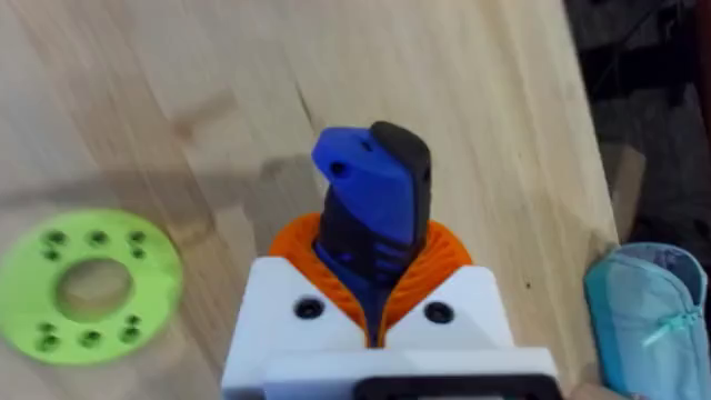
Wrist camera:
Query: Which one is closer up, point <300, 41> or point <10, 98>?
Result: Point <10, 98>.
Query: How much farther than point <171, 161> is point <519, 190> from the camera?
Result: 15.5 centimeters.
Query: Does point <277, 125> sit beyond the 20 centimeters mark from the camera? (Y/N)
Result: Y.
Query: Between point <268, 192> and point <119, 265>, which is at greater depth?
Result: Point <268, 192>.
Query: What is the Euclidean distance between point <171, 161> and point <268, 192>?
Result: 6.6 centimeters.
Query: Measure the straight-line distance from point <300, 41> to point <10, 98>.
Result: 17.6 centimeters.
